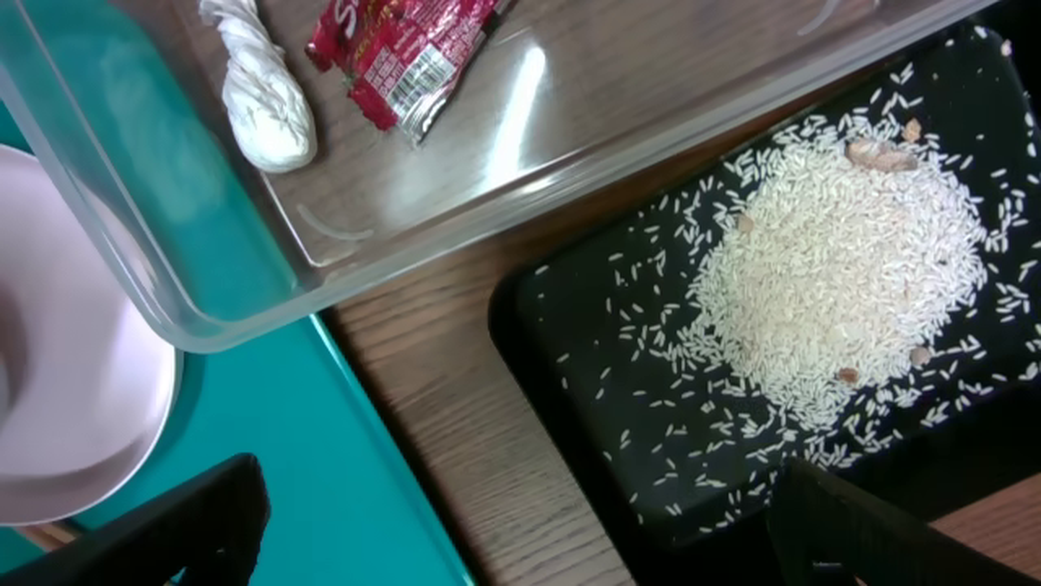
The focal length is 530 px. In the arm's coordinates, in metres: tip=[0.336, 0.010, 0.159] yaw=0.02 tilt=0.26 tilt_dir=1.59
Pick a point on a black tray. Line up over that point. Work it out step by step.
Black tray: at (955, 463)
Where the gripper would land: (517, 305)
Offset right in the picture ≈ 0.209 m
Offset up in the picture ≈ -0.072 m
Picture right, in the arm's axes = (cos(yaw), sin(yaw)) = (cos(0.02), sin(0.02)) = (1.000, 0.020)
Picture up, in the arm's axes = (-sin(yaw), cos(yaw)) = (-0.020, 1.000)
Move = offset right × picture right + offset up × picture up = 0.209 × (1.000, 0.020) + (-0.072) × (-0.020, 1.000) = (0.210, -0.068) m
New position = tip + move = (0.336, 0.010) + (0.210, -0.068) = (0.546, -0.058) m
Distance to move = √(0.210² + (-0.068)²) = 0.221 m
Already lined up (within 0.02 m)? 0.221 ≥ 0.02, so no
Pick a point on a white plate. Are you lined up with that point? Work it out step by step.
White plate: at (91, 365)
Where the gripper would land: (517, 305)
Offset right in the picture ≈ -0.216 m
Offset up in the picture ≈ -0.033 m
Picture right, in the arm's axes = (cos(yaw), sin(yaw)) = (cos(0.02), sin(0.02)) = (1.000, 0.020)
Picture up, in the arm's axes = (-sin(yaw), cos(yaw)) = (-0.020, 1.000)
Move = offset right × picture right + offset up × picture up = -0.216 × (1.000, 0.020) + (-0.033) × (-0.020, 1.000) = (-0.215, -0.037) m
New position = tip + move = (0.336, 0.010) + (-0.215, -0.037) = (0.121, -0.027) m
Distance to move = √((-0.215)² + (-0.037)²) = 0.218 m
Lined up (within 0.02 m)? 0.218 ≥ 0.02, so no
